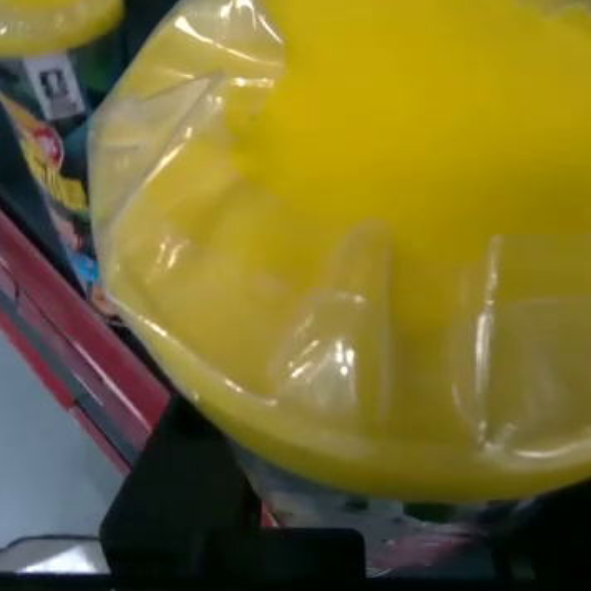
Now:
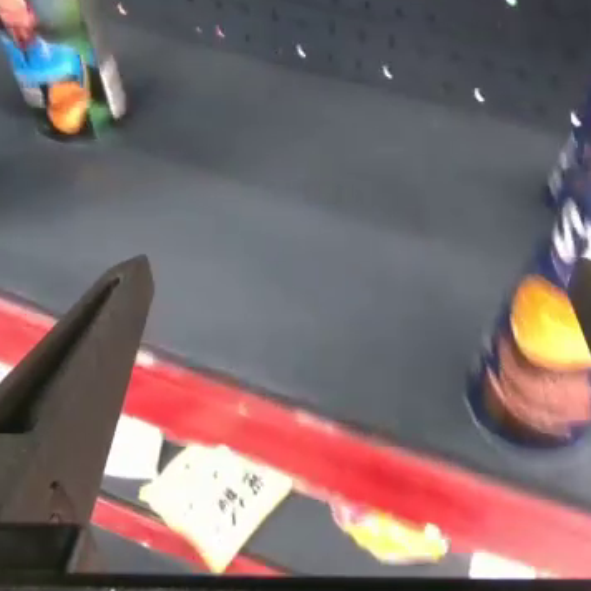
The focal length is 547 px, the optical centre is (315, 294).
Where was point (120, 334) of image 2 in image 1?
on the gripper
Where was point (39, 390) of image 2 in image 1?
on the gripper
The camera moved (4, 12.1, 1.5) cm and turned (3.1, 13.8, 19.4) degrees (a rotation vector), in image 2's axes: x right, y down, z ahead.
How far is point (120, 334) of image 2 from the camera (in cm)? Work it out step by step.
Match in image 1: it moves with the camera, so can't triangulate
Estimated depth: about 10.6 cm
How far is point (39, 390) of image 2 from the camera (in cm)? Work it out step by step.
Match in image 1: it moves with the camera, so can't triangulate
Estimated depth: about 8.5 cm
